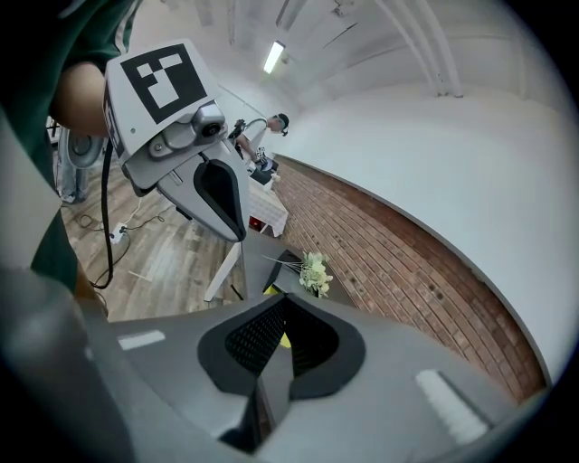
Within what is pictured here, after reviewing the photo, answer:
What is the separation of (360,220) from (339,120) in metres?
1.730

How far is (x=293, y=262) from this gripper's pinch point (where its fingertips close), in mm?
533

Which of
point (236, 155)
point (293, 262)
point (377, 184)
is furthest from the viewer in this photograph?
point (377, 184)

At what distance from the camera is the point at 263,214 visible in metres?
1.634

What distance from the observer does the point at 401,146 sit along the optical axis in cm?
85.8

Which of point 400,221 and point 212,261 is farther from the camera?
point 212,261

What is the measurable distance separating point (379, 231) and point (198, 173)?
45.26 inches

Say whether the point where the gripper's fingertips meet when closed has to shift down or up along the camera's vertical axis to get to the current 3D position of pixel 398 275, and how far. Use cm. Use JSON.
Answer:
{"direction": "down", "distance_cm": 25.3}

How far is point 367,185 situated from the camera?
1.024 m

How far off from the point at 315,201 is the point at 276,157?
9.227ft

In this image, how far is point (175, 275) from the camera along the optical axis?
3.015 ft

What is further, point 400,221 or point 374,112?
point 374,112

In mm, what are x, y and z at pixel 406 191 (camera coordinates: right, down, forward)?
(811, -256, 749)

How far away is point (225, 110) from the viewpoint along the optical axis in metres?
2.835

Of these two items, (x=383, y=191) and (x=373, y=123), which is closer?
(x=383, y=191)

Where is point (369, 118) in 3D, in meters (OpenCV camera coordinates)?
(0.990, -1.350, 1.250)

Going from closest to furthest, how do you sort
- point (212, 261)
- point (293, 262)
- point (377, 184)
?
point (293, 262) → point (377, 184) → point (212, 261)

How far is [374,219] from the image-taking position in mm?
1007

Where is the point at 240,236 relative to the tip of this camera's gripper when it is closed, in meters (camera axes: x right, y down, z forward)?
(-0.048, -0.044, 0.044)

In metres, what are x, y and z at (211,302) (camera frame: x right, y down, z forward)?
(-0.643, 0.618, 0.974)

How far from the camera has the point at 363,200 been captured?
1.154m

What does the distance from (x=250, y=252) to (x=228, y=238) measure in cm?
49.3

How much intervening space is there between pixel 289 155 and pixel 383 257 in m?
2.519

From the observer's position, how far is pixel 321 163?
5.458 ft

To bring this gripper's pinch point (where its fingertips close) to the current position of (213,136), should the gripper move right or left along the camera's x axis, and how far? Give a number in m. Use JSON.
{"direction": "left", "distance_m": 0.063}

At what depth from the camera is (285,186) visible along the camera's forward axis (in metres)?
2.505

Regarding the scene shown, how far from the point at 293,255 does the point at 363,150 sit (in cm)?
129.3
